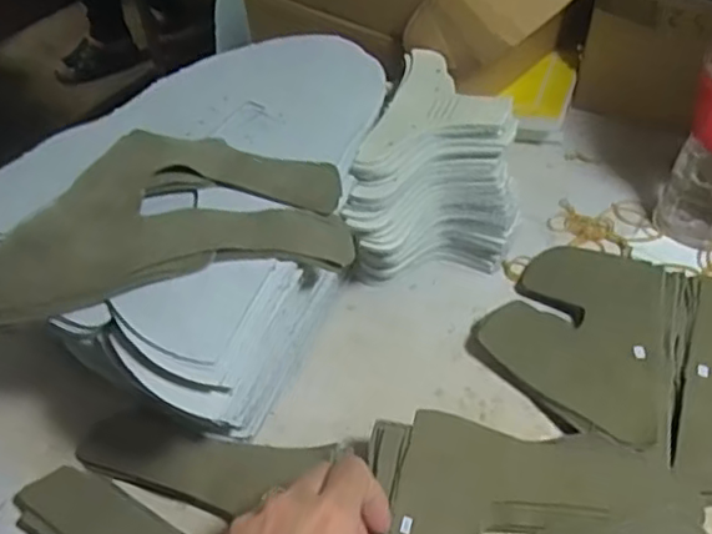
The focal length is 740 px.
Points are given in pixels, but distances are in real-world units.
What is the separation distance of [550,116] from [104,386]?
380 mm

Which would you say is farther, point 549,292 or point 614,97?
point 614,97

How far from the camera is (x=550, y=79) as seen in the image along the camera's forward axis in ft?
2.064

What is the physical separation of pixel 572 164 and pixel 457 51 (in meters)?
0.155

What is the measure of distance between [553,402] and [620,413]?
1.42 inches

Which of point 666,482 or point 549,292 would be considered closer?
point 666,482

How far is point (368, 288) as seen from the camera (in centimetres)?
51.0

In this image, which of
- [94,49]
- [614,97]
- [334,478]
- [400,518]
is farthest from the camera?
[94,49]

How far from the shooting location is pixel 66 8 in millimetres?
2221

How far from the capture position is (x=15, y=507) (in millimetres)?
412

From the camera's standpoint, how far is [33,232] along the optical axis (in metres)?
0.388

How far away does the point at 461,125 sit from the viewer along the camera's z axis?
1.474 feet

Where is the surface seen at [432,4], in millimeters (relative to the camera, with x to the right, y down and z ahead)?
(51, -174, 495)

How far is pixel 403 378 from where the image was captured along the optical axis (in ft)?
1.504

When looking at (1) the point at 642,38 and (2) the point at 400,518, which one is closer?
(2) the point at 400,518

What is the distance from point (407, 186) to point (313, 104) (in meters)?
0.086

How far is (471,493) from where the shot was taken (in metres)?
0.379

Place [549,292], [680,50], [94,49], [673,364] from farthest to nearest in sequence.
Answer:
[94,49], [680,50], [549,292], [673,364]

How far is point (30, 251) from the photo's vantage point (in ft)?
1.235

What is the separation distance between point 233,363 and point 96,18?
83.31 inches

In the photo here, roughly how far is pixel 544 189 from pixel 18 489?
412mm

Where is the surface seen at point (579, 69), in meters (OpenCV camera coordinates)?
(0.187, -0.166, 0.626)

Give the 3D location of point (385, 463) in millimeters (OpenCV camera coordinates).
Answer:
(16, 102, 386)
